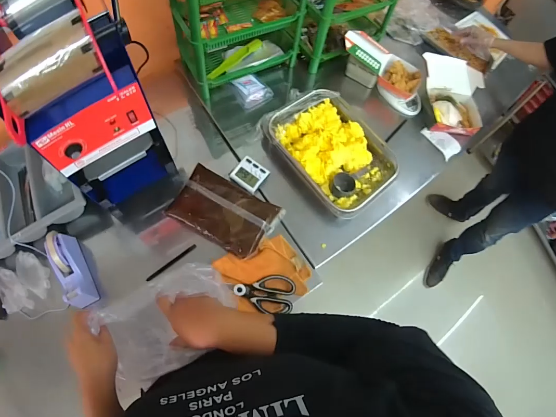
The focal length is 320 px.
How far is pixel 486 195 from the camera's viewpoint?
4.447ft

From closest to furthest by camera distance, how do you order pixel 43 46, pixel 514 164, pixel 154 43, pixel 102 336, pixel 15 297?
pixel 43 46, pixel 102 336, pixel 15 297, pixel 154 43, pixel 514 164

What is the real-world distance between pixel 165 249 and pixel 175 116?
1.504 feet

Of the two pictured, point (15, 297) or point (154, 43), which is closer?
point (15, 297)

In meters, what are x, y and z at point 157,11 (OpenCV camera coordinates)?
(-0.324, -0.522, 0.690)

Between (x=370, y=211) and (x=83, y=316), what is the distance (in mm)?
643

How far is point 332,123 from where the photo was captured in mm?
746

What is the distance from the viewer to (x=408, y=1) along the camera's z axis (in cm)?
93.7

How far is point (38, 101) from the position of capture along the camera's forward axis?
0.298m

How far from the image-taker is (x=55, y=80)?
0.956ft

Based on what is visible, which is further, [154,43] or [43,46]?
[154,43]

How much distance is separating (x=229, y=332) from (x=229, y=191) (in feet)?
1.163

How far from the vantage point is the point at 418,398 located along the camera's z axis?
22.5cm

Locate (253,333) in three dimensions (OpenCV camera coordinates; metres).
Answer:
(-0.032, 0.171, 0.410)

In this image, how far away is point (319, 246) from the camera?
2.290ft

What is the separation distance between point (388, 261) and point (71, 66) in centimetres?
178.3

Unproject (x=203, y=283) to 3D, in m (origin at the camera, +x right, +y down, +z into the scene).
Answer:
(-0.114, 0.118, 0.474)

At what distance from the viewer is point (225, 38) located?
0.658 meters

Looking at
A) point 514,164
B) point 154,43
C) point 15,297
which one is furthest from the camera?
point 514,164

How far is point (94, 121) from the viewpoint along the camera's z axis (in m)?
0.428

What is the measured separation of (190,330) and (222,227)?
10.68 inches

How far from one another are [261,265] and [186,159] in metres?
0.555

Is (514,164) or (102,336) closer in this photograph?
(102,336)
